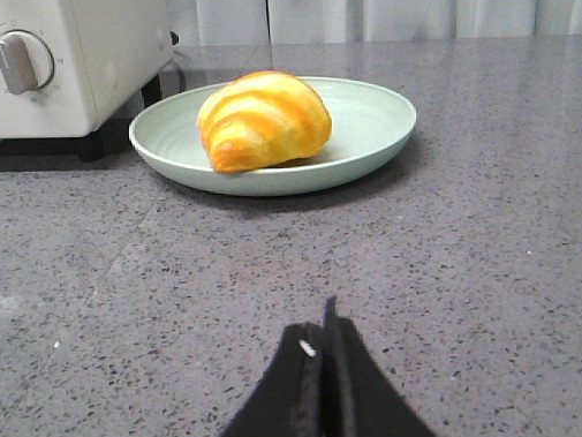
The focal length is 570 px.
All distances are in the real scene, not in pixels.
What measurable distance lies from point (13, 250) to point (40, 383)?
11.3 cm

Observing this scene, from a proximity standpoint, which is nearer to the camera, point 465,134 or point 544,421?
point 544,421

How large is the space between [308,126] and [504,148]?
0.497ft

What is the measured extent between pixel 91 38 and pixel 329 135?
16.7 cm

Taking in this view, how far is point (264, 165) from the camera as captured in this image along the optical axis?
12.52 inches

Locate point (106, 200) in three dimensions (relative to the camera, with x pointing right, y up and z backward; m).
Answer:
(-0.114, 0.011, -0.357)

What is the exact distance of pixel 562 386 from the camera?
202 mm

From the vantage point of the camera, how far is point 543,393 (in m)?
0.20

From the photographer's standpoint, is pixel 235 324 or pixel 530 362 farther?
pixel 235 324

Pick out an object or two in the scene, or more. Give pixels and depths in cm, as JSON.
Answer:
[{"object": "bread", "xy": [262, 120], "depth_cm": 31.5}]

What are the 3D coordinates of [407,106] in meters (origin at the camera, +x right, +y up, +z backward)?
(0.082, 0.079, -0.398)

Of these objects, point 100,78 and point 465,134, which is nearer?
point 100,78

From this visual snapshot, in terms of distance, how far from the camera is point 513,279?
25.9cm

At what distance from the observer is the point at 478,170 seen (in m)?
0.36

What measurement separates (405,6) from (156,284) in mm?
558

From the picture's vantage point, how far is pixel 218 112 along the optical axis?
1.079 feet

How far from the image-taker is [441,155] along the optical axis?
1.282ft

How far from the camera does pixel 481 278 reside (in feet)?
0.86
